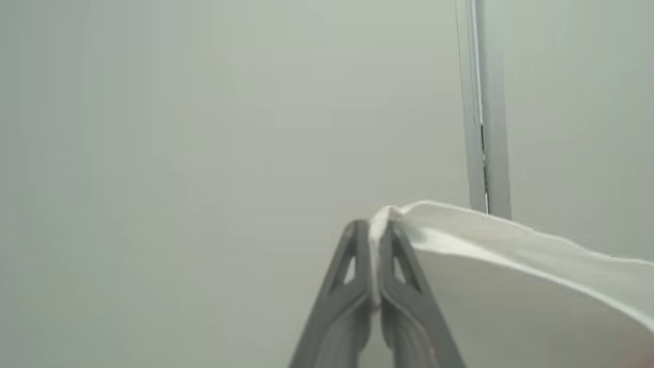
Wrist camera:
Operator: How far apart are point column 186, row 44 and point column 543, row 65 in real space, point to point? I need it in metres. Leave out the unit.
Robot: 0.580
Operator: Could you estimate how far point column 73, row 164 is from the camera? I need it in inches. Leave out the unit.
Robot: 24.9
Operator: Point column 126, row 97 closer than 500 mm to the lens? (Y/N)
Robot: N.
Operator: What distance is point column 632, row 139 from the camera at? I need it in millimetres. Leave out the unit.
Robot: 641
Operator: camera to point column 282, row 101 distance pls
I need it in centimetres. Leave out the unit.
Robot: 63.7
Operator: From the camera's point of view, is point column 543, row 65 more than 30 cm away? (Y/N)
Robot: Y.
